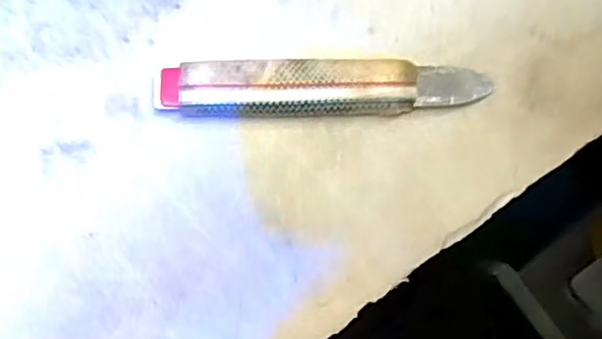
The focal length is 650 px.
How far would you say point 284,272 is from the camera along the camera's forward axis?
321 mm

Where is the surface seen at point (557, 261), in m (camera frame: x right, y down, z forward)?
(0.367, 0.135, 0.998)

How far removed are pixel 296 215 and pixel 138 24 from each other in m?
0.12

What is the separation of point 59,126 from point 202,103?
0.238 feet

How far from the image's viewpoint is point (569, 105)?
351mm

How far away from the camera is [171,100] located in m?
0.31

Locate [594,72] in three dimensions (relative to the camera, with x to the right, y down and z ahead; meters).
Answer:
(0.147, -0.049, 0.355)

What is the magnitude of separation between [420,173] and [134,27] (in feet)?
0.53

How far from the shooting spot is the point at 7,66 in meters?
0.31

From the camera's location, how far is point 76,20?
31.8cm

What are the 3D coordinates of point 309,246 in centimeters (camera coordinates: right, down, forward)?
(0.4, 3.8, 32.5)

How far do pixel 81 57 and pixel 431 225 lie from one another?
0.639 feet

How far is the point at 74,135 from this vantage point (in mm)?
312

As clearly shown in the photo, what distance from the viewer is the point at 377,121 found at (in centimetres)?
33.6

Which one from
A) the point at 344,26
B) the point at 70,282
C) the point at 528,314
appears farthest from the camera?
the point at 528,314

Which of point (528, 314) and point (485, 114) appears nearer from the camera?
point (485, 114)

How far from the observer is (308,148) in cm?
33.1

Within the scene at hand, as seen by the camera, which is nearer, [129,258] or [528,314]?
[129,258]

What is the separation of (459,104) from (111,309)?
0.663ft

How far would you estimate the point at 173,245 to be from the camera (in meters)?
0.32

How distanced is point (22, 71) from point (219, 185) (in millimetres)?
115

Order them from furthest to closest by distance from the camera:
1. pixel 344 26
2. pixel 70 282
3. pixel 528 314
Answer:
pixel 528 314 → pixel 344 26 → pixel 70 282

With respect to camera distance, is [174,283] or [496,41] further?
[496,41]
